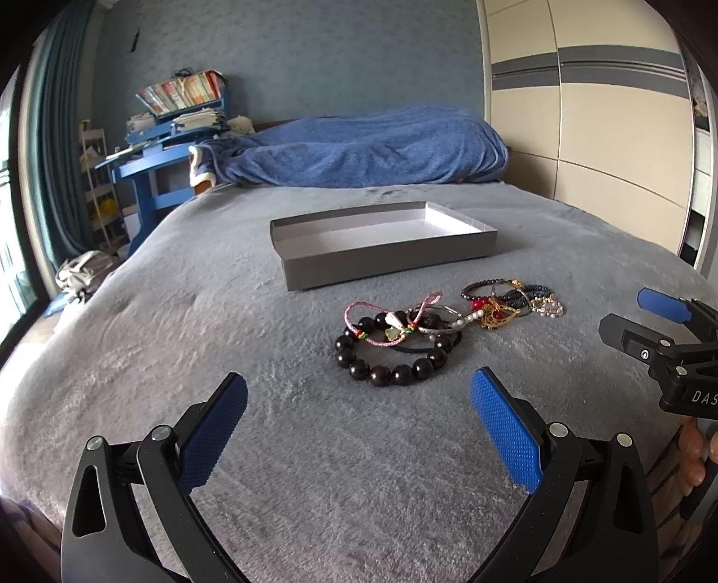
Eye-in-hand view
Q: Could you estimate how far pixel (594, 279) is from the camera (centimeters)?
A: 29.1
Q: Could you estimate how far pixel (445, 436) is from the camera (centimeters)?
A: 13.3
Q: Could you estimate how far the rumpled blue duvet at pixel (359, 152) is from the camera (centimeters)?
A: 101.4
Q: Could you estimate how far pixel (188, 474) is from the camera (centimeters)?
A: 5.6
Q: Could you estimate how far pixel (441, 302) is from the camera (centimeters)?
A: 26.0
